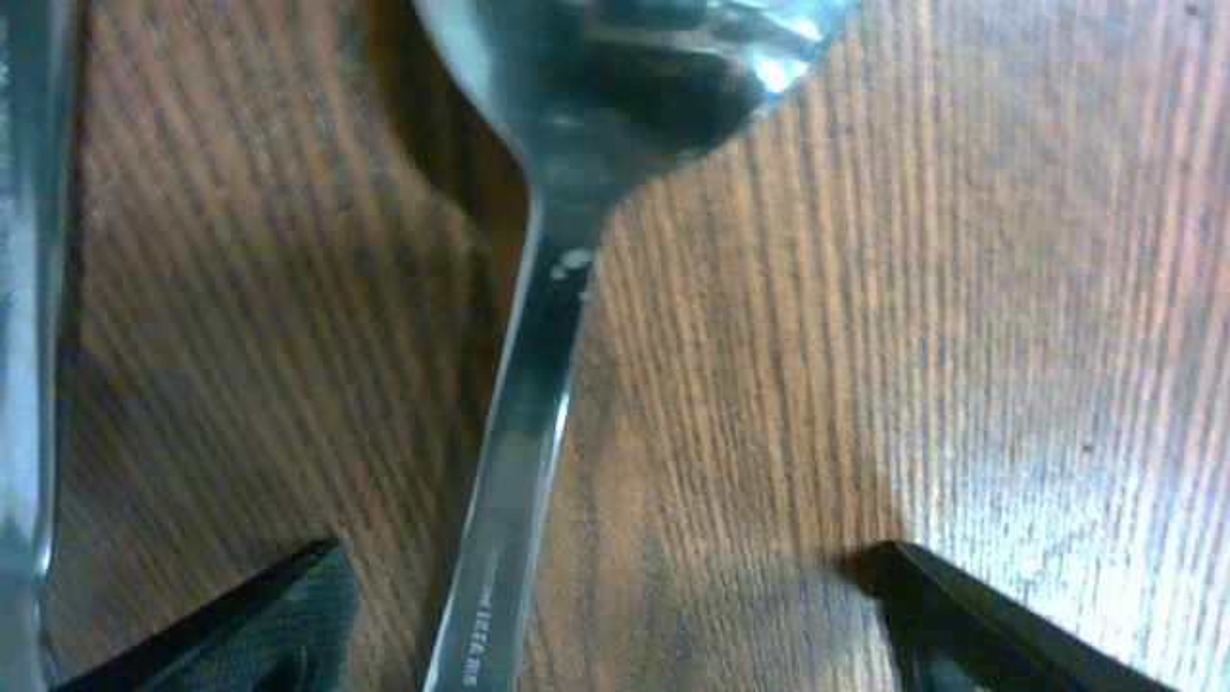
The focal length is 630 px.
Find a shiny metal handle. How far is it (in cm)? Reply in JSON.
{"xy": [481, 637], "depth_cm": 9.8}
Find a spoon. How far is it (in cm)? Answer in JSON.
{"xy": [612, 85], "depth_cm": 5.3}
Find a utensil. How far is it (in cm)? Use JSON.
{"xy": [35, 85], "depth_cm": 6.8}
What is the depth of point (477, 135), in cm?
7.1
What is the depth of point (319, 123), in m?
0.071
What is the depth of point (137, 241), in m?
0.076
